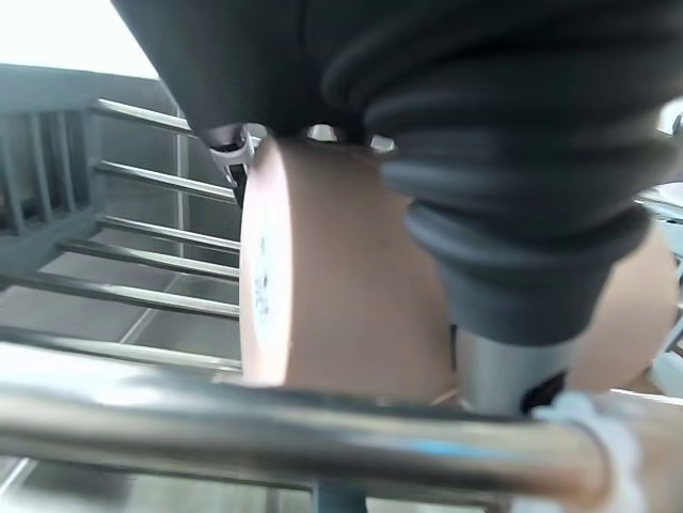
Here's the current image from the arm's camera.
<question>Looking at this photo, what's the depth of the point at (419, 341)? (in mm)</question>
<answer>89mm.</answer>
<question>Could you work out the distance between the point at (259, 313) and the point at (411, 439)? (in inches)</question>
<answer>2.5in.</answer>
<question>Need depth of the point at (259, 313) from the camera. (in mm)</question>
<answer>106mm.</answer>
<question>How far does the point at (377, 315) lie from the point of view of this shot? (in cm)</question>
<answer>8.6cm.</answer>
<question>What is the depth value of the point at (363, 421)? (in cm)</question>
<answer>6.1cm.</answer>
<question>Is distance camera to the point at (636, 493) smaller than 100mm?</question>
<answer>Yep.</answer>
